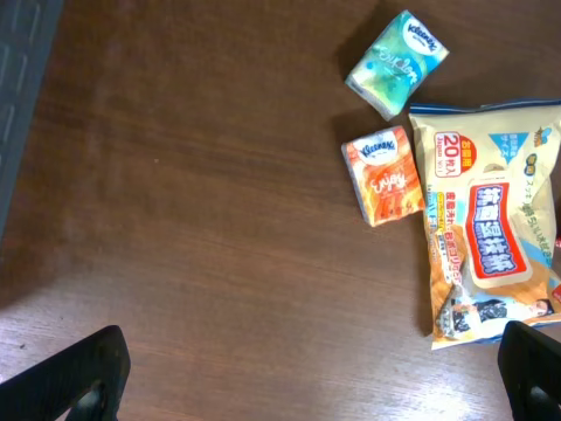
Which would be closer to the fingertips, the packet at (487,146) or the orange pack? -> orange pack
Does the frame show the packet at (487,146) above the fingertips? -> yes
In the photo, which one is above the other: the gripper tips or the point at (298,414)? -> the gripper tips
